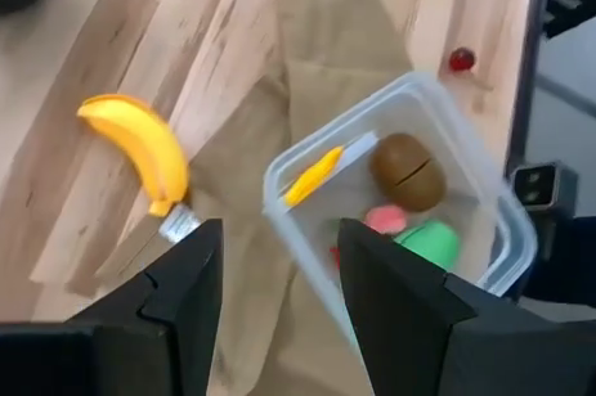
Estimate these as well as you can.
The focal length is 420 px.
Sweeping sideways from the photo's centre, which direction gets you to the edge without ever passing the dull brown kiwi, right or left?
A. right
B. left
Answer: B
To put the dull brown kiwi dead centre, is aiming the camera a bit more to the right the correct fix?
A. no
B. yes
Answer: B
